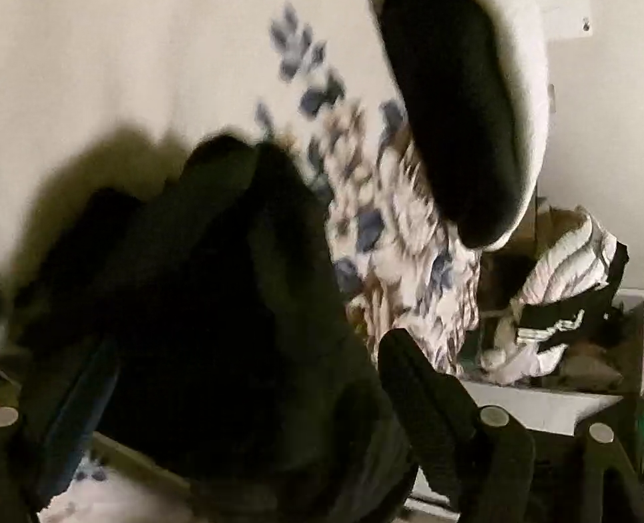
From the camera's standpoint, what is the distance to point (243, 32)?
19.1 cm

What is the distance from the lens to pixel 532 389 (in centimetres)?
221.9

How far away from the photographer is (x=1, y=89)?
96 mm

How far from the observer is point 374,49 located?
1.065 feet

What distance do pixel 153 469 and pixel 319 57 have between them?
0.932 feet

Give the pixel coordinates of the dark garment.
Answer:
(243,317)

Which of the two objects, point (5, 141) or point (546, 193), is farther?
point (546, 193)

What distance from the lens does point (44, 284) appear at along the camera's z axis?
12.5 centimetres

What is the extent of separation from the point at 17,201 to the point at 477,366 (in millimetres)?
2018

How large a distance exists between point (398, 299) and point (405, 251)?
0.153ft

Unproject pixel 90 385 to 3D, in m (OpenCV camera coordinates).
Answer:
(-0.052, 0.031, 0.082)

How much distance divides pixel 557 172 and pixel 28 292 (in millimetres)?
2303

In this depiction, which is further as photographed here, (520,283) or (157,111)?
(520,283)

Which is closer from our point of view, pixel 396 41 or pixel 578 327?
pixel 396 41

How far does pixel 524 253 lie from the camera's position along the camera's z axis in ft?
6.145

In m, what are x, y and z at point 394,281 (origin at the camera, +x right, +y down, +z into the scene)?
(0.068, 0.020, 0.381)

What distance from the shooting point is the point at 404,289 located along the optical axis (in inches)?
16.00

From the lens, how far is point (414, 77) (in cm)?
35.7
